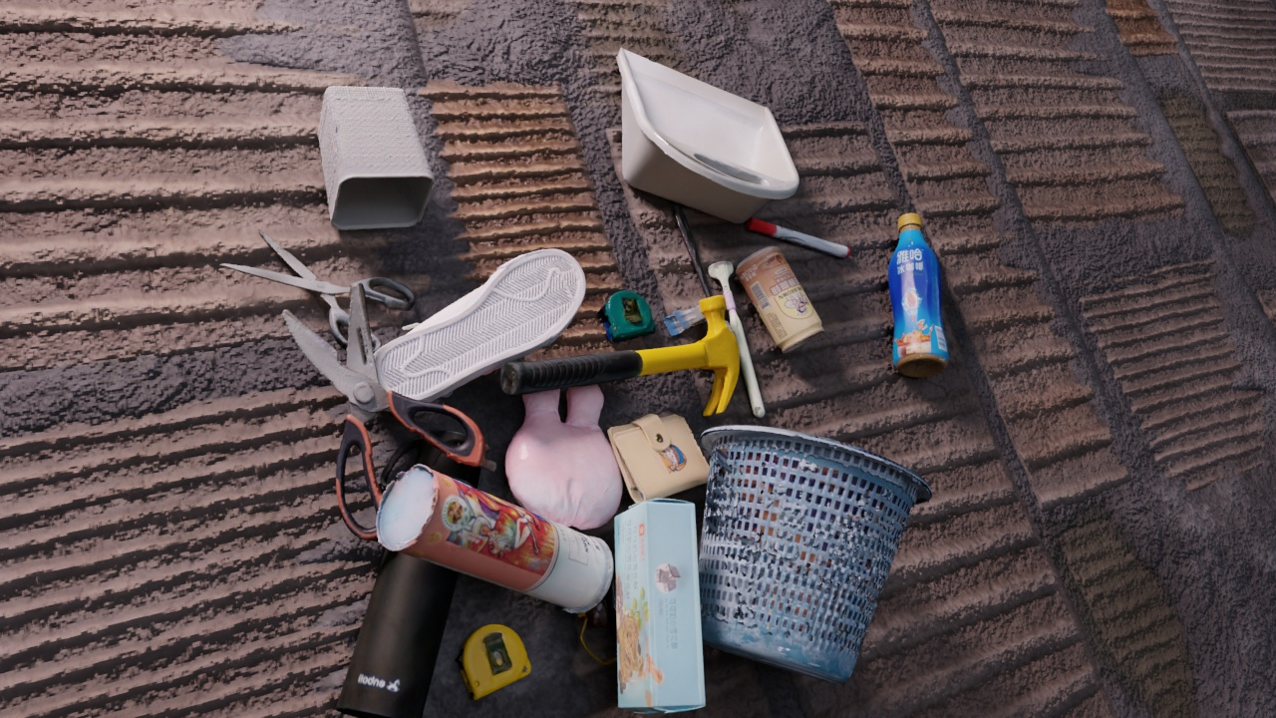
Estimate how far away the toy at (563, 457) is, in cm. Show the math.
Edges: (578, 387), (579, 530)
Real span parallel to the image plane ≈ 13.8 cm
Span in pixels = sqrt((579 - 578)^2 + (530 - 387)^2) = 143 px
Focal length ≈ 910 px
Depth = focal length * real span / span in pixels = 910 * 13.8 / 143 = 87.8 cm
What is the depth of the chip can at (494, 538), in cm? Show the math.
Edges: (380, 501), (612, 580)
Real span parallel to the image plane ≈ 20.6 cm
Span in pixels = sqrt((612 - 380)^2 + (580 - 501)^2) = 245 px
Depth = focal length * real span / span in pixels = 910 * 20.6 / 245 = 76.5 cm
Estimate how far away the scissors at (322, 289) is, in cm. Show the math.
Edges: (220, 264), (413, 304)
Real span parallel to the image plane ≈ 18.5 cm
Span in pixels = sqrt((413 - 220)^2 + (304 - 264)^2) = 197 px
Depth = focal length * real span / span in pixels = 910 * 18.5 / 197 = 85.5 cm
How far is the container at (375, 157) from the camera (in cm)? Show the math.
Edges: (375, 87), (375, 229)
Real span parallel to the image plane ≈ 14.0 cm
Span in pixels = 229 - 87 = 142 px
Depth = focal length * real span / span in pixels = 910 * 14.0 / 142 = 89.7 cm
